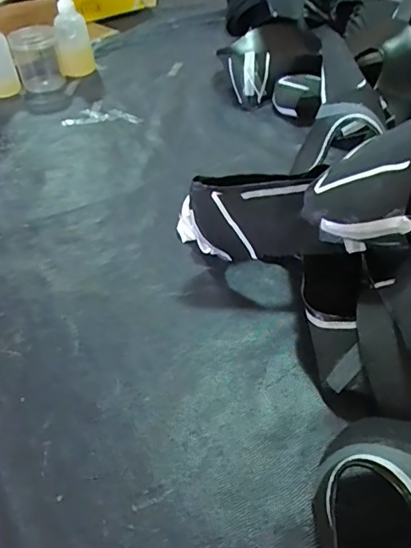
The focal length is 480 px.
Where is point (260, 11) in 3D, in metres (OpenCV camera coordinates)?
(0.112, -0.545, 1.061)

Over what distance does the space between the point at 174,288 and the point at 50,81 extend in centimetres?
64.0

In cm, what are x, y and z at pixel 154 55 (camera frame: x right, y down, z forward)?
(-10.2, -42.7, 98.0)

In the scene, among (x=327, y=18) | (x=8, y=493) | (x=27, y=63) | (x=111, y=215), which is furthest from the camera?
(x=327, y=18)

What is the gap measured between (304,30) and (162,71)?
323 millimetres

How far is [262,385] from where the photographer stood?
392 mm

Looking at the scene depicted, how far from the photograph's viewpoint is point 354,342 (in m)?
0.374

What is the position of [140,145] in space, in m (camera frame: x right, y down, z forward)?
(-0.097, -0.188, 0.726)

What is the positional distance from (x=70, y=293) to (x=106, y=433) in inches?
6.59

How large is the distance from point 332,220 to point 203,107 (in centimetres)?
47.7

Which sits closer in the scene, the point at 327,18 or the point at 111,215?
the point at 111,215

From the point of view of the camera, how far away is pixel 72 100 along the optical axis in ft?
2.792

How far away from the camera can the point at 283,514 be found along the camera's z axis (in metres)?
0.313

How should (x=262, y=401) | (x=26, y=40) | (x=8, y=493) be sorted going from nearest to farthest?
(x=8, y=493) < (x=262, y=401) < (x=26, y=40)

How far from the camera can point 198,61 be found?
3.126 ft

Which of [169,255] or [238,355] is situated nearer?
[238,355]

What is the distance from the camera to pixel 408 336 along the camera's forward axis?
34.6 centimetres

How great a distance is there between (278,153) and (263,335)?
0.350 m

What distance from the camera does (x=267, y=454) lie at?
1.137 ft

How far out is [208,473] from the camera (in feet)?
1.103

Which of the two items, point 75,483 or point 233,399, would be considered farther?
point 233,399

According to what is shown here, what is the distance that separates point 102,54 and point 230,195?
27.31 inches

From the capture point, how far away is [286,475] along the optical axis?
1.094 feet
